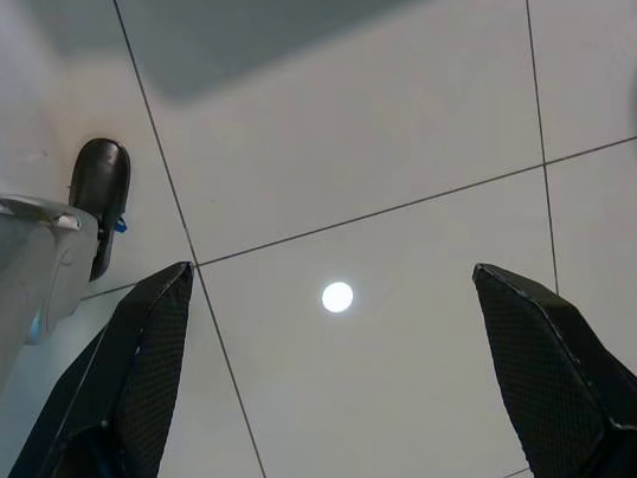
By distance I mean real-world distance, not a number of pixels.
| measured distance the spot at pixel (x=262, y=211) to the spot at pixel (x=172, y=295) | 60.0 cm |
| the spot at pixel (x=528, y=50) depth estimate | 74.2 cm |
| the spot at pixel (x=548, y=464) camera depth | 8.7 cm |
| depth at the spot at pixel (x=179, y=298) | 10.5 cm |
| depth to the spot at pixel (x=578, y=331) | 8.4 cm |
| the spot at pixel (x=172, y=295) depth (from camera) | 9.9 cm |
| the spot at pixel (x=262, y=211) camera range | 69.4 cm |
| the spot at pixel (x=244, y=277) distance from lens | 71.7 cm |
